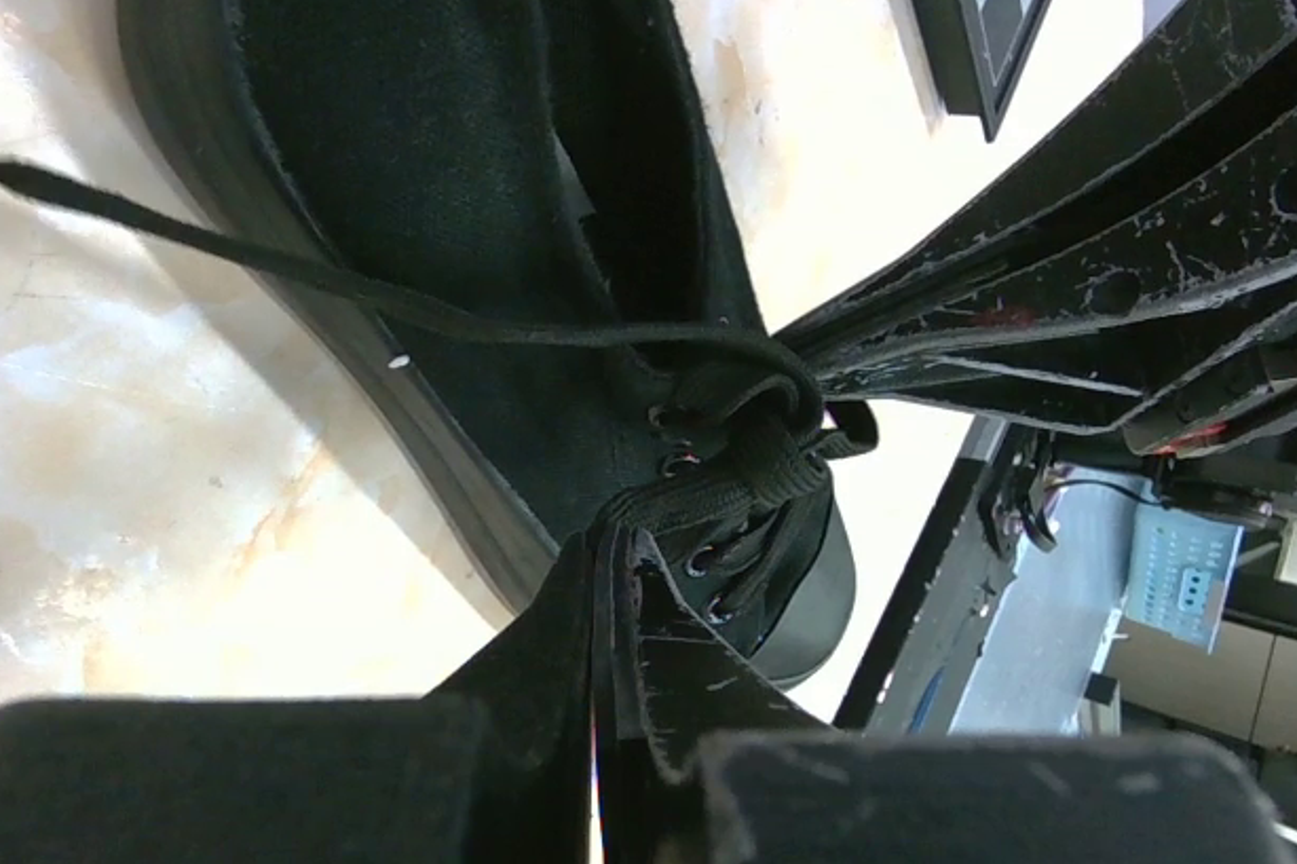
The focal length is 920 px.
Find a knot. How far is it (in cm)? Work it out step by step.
Pixel: (772, 463)
Endpoints: (733, 427), (802, 495)
Span in pixels = sqrt((802 - 733)^2 + (495 - 427)^2) = 97 px
Actual span: about 1.8 cm
Depth = focal length * actual span / span in pixels = 920 * 1.8 / 97 = 17.1 cm
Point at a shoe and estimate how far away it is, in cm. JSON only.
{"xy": [412, 148], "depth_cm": 13.1}
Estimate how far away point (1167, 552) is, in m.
0.911
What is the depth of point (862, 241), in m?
0.339
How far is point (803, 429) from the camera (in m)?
0.164
